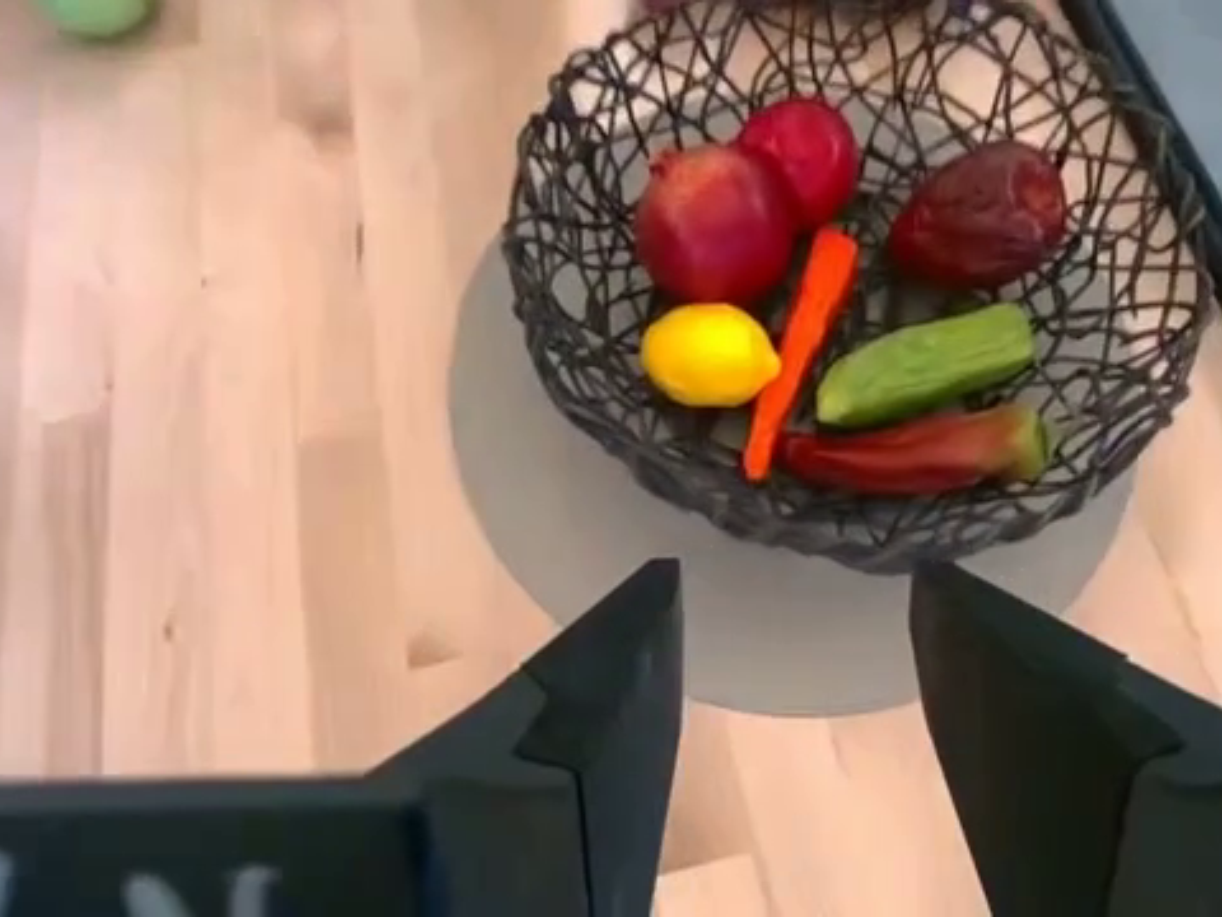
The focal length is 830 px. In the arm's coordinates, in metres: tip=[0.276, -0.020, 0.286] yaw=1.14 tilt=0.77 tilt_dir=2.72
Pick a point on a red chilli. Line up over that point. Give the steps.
Red chilli: at (915, 454)
Going straight down, the gripper lands at: (752, 751)
Offset right in the image ≈ 0.076 m
Offset up in the image ≈ 0.130 m
Image right, in the arm's axes = (cos(yaw), sin(yaw)) = (cos(1.14), sin(1.14)) = (0.418, 0.909)
Image up, in the arm's axes = (-sin(yaw), cos(yaw)) = (-0.909, 0.418)
Move = offset right × image right + offset up × image up = 0.076 × (0.418, 0.909) + 0.130 × (-0.909, 0.418) = (-0.086, 0.123) m
Target = tip + move = (0.276, -0.020) + (-0.086, 0.123) = (0.190, 0.103) m
Distance to move = √((-0.086)² + 0.123²) = 0.150 m
Already lined up (within 0.02 m)? 0.150 ≥ 0.02, so no
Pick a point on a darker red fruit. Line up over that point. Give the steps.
Darker red fruit: at (983, 210)
Going straight down, the gripper lands at: (752, 751)
Offset right in the image ≈ 0.113 m
Offset up in the image ≈ 0.243 m
Image right, in the arm's axes = (cos(yaw), sin(yaw)) = (cos(1.14), sin(1.14)) = (0.418, 0.909)
Image up, in the arm's axes = (-sin(yaw), cos(yaw)) = (-0.909, 0.418)
Move = offset right × image right + offset up × image up = 0.113 × (0.418, 0.909) + 0.243 × (-0.909, 0.418) = (-0.174, 0.204) m
Target = tip + move = (0.276, -0.020) + (-0.174, 0.204) = (0.102, 0.184) m
Distance to move = √((-0.174)² + 0.204²) = 0.268 m
Already lined up (within 0.02 m)? 0.268 ≥ 0.02, so no
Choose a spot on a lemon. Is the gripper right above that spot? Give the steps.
Lemon: at (709, 352)
Going straight down, the gripper lands at: (752, 751)
Offset right in the image ≈ -0.021 m
Offset up in the image ≈ 0.177 m
Image right, in the arm's axes = (cos(yaw), sin(yaw)) = (cos(1.14), sin(1.14)) = (0.418, 0.909)
Image up, in the arm's axes = (-sin(yaw), cos(yaw)) = (-0.909, 0.418)
Move = offset right × image right + offset up × image up = -0.021 × (0.418, 0.909) + 0.177 × (-0.909, 0.418) = (-0.170, 0.055) m
Target = tip + move = (0.276, -0.020) + (-0.170, 0.055) = (0.106, 0.035) m
Distance to move = √((-0.170)² + 0.055²) = 0.179 m
Lined up (within 0.02 m)? 0.179 ≥ 0.02, so no
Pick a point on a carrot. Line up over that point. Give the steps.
Carrot: at (795, 352)
Going straight down, the gripper lands at: (752, 751)
Offset right in the image ≈ 0.022 m
Offset up in the image ≈ 0.189 m
Image right, in the arm's axes = (cos(yaw), sin(yaw)) = (cos(1.14), sin(1.14)) = (0.418, 0.909)
Image up, in the arm's axes = (-sin(yaw), cos(yaw)) = (-0.909, 0.418)
Move = offset right × image right + offset up × image up = 0.022 × (0.418, 0.909) + 0.189 × (-0.909, 0.418) = (-0.163, 0.099) m
Target = tip + move = (0.276, -0.020) + (-0.163, 0.099) = (0.113, 0.079) m
Distance to move = √((-0.163)² + 0.099²) = 0.191 m
Already lined up (within 0.02 m)? 0.191 ≥ 0.02, so no
